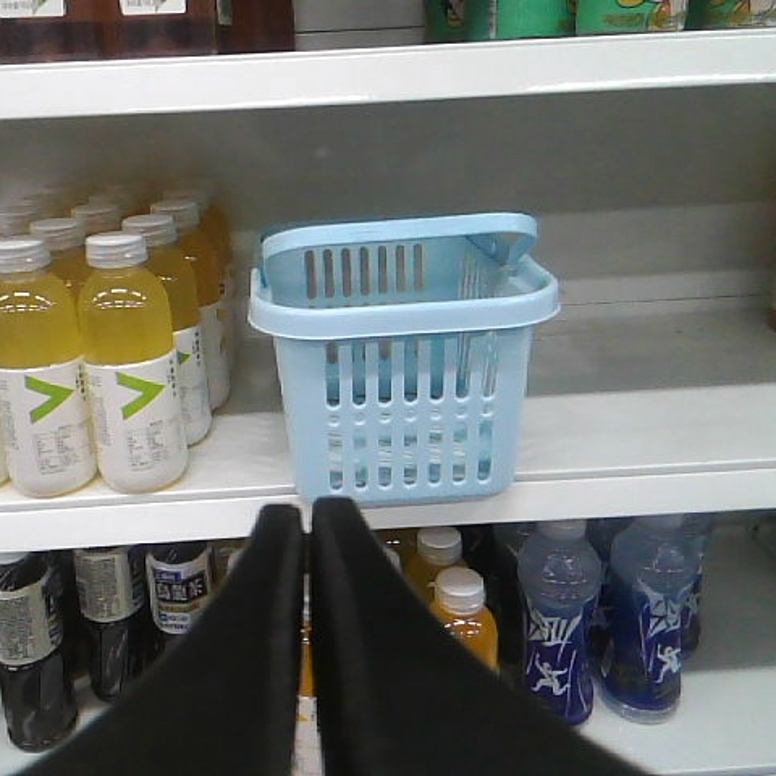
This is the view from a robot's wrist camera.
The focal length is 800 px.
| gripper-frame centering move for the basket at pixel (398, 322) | right 6 centimetres, down 8 centimetres |
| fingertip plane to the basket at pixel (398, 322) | 34 centimetres |
